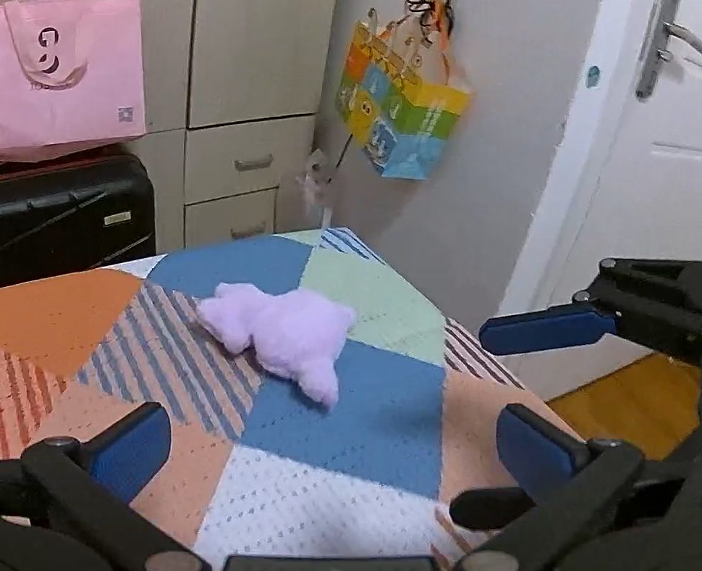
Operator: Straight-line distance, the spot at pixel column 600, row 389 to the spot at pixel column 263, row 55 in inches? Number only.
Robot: 49
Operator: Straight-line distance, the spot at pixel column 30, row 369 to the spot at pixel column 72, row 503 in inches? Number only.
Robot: 12
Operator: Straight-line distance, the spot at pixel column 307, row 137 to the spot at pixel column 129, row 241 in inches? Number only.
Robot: 23
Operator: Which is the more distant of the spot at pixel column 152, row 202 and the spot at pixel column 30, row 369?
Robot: spot at pixel column 152, row 202
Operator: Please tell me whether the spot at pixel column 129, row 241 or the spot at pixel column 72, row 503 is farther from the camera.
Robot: spot at pixel column 129, row 241
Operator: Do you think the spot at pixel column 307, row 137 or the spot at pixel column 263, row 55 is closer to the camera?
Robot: spot at pixel column 263, row 55
